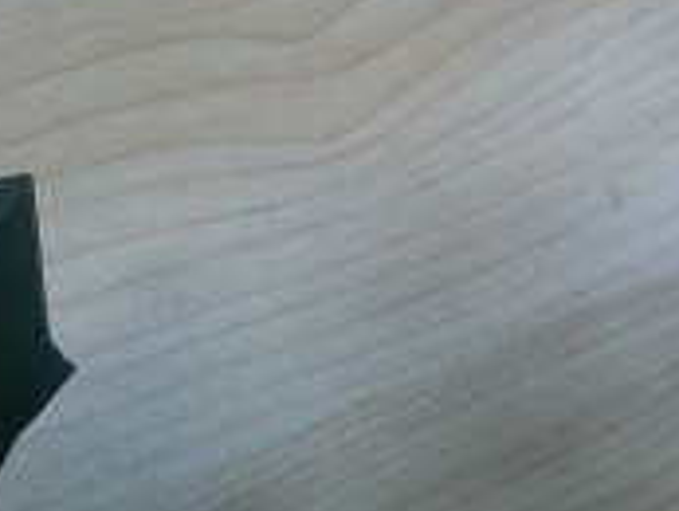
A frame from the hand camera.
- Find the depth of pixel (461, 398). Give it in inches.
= 5.1
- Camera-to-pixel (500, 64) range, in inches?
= 6.3
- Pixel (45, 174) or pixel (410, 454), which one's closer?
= pixel (410, 454)
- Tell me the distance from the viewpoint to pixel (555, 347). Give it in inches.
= 5.2
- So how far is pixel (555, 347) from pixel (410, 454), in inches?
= 1.1
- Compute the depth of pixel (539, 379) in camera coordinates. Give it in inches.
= 5.2
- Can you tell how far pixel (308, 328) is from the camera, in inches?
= 5.4
